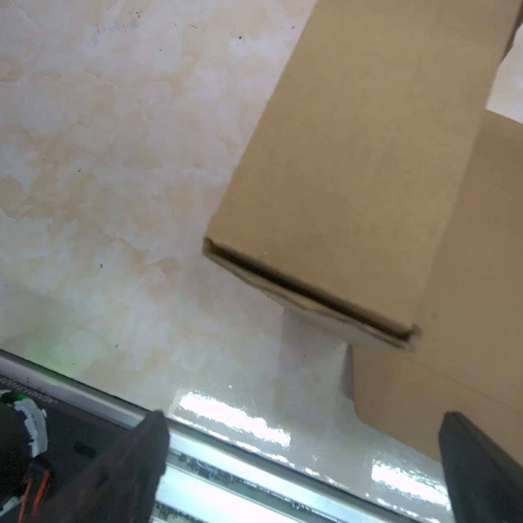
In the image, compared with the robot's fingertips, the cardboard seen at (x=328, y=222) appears higher.
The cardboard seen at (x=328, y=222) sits 6.6 centimeters from the gripper's fingertips.
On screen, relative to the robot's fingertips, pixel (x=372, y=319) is higher.
